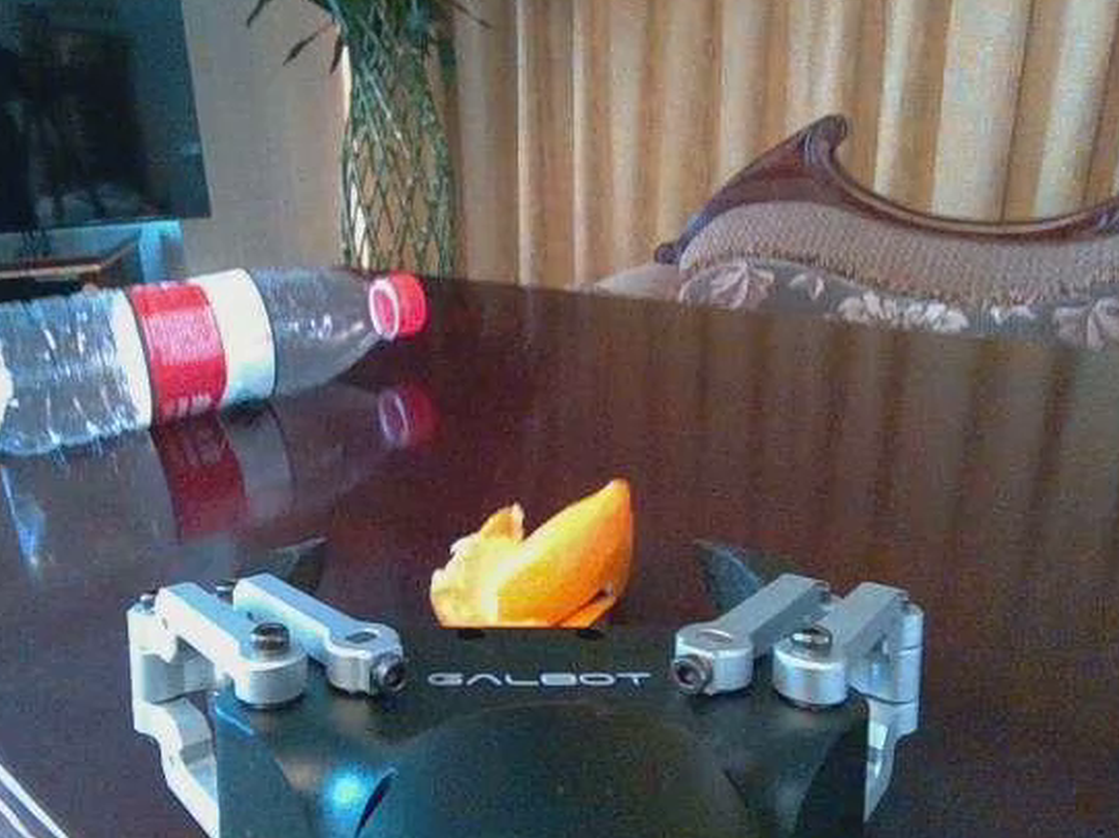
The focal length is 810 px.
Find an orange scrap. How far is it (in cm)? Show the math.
Position in the image: (541, 566)
Endpoints: (451, 554), (632, 554)
Size in pixels = 632 - 451 = 181 px
Physical size ≈ 4.6 cm
Depth = focal length · physical size / size in pixels = 810 · 4.6 / 181 = 20.6 cm
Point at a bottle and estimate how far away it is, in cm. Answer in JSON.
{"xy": [174, 351], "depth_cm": 33.8}
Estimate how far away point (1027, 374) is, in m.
0.355
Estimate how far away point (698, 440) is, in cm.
31.6
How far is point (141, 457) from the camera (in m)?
0.337
